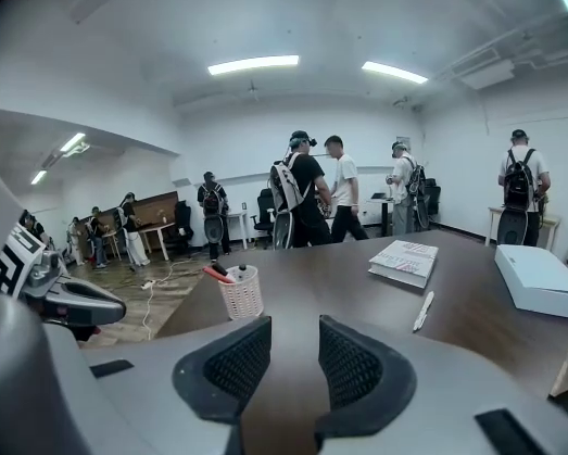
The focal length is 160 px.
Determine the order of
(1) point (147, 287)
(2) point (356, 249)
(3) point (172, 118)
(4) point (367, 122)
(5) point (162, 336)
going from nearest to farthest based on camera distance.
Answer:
(5) point (162, 336)
(2) point (356, 249)
(1) point (147, 287)
(3) point (172, 118)
(4) point (367, 122)

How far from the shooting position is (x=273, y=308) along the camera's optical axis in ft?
1.184

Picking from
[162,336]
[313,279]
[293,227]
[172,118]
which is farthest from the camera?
[172,118]

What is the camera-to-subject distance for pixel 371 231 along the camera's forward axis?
3336 mm

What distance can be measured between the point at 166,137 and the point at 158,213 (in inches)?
69.62

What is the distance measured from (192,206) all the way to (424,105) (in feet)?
20.049

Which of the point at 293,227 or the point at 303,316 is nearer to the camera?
the point at 303,316

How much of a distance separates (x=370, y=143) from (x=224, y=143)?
322.9cm

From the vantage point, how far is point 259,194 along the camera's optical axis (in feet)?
11.530

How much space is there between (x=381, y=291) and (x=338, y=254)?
275 mm

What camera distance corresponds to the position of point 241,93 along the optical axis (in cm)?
279.6

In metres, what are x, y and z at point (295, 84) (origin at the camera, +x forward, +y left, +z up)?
(2.691, -0.194, 2.873)

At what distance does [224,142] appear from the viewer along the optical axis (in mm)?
3208

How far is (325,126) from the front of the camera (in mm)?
3176

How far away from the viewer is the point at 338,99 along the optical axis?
3.045 metres

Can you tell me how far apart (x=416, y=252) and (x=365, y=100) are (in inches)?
167.61

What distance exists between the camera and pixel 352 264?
1.727 ft

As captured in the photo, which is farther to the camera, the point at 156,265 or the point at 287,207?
the point at 156,265

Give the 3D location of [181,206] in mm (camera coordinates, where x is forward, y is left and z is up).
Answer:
(3195, 2165, 449)

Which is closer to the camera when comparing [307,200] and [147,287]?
[307,200]

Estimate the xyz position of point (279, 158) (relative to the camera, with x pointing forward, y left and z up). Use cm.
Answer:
(331.6, 10.2, 146.3)

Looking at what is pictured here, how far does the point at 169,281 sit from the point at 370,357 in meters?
2.771

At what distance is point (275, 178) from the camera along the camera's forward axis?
1.604 m
